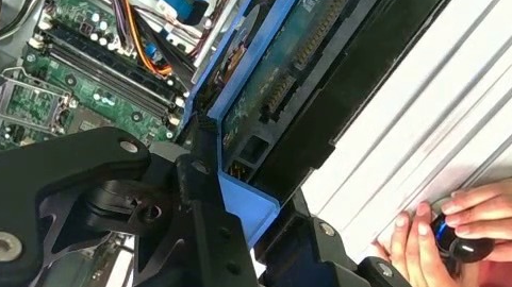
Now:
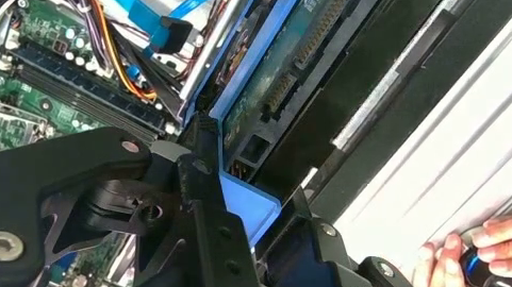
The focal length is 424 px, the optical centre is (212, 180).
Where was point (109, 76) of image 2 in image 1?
[128, 54]
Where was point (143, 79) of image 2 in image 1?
[159, 56]
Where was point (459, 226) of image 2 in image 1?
[430, 197]
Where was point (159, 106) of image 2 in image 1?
[170, 82]
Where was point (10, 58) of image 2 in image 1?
[41, 38]
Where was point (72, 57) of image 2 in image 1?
[97, 38]
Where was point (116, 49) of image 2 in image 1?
[137, 29]
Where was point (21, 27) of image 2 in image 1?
[53, 11]
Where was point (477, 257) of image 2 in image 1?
[445, 224]
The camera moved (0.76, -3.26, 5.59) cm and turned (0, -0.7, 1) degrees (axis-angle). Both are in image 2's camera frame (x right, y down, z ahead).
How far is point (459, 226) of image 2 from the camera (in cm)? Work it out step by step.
Same point in image 1: (430, 197)
Lens distortion: small
Without the rotation = (430, 197) rotated by (0, 0.7, -1) degrees = (437, 193)
Shift in y = 193 - 226 = -33 px
Pixels from centre = 193 - 180 = 13 px
Depth = (focal length * move down - pixels from centre * move ahead) / shift = (424 * (-3.26) - 13 * 5.59) / (-33) = (-1382.24 - 72.67) / (-33) = -1454.91 / (-33) = 44.1 cm
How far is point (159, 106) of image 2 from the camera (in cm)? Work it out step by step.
Same point in image 1: (170, 82)
Lens distortion: small
Without the rotation = (170, 82) rotated by (0, 0.7, -1) degrees = (174, 83)
Shift in y = 83 - 106 = -23 px
Pixels from centre = 83 - 180 = -97 px
Depth = (focal length * move down - pixels from centre * move ahead) / shift = (424 * (-3.26) - (-97) * 5.59) / (-23) = (-1382.24 - (-542.23)) / (-23) = -840.01 / (-23) = 36.5 cm
